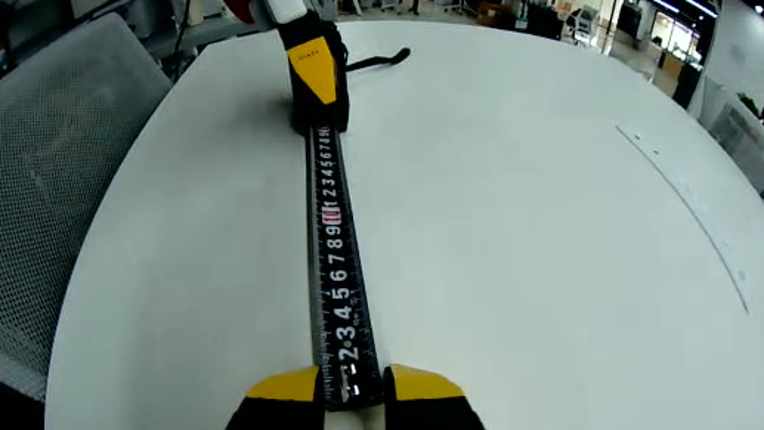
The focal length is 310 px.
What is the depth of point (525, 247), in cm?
17.3
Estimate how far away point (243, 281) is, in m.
0.159
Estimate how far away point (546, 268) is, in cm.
16.2
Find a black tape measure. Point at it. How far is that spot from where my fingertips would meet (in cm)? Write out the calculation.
Where the fingertips would meet: pixel (367, 363), depth ≈ 12.5 cm
Black tape measure: pixel (350, 373), depth ≈ 11.1 cm
Forward = object depth − fingertip depth = 11.1 − 12.5 = -1.4 cm
Right of the fingertips ≈ -0.7 cm
Down from the fingertips ≈ -0.3 cm
Distance = √(forward² + right² + down²) = √((-1.4)² + (-0.7)² + (-0.3)²) = 1.6 cm
